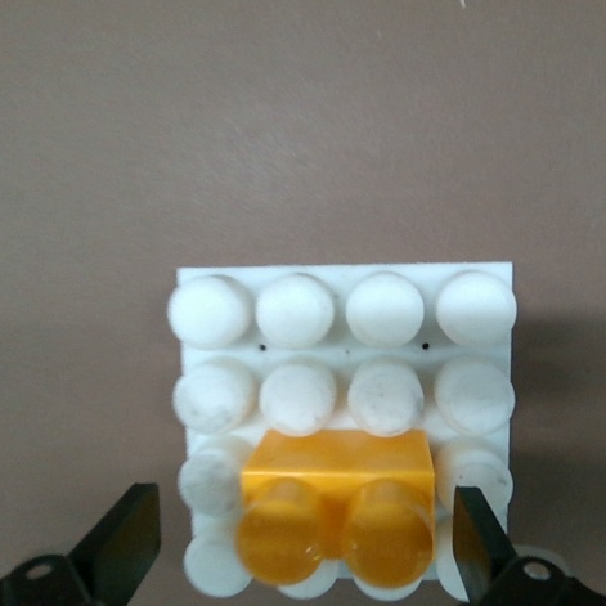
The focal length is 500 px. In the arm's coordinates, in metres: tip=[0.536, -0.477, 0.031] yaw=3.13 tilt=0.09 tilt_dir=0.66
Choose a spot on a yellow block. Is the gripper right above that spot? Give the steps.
Yellow block: at (337, 489)
Where the gripper would land: (308, 496)
Gap right in the image ~ 0.010 m
Gap up in the image ~ 0.003 m
Image right, in the arm's axes = (cos(yaw), sin(yaw)) = (cos(3.13), sin(3.13)) = (-1.000, 0.012)
Image up, in the arm's axes = (-sin(yaw), cos(yaw)) = (-0.012, -1.000)
Move = gap right * image right + gap up * image up = 0.010 * (-1.000, 0.012) + 0.003 * (-0.012, -1.000) = (-0.010, -0.003) m
Goal = tip + move = (0.536, -0.477) + (-0.010, -0.003) = (0.526, -0.480) m
Length of the move = sqrt((-0.010)**2 + (-0.003)**2) = 0.010 m
Lined up (within 0.02 m)? 0.010 < 0.02, so yes
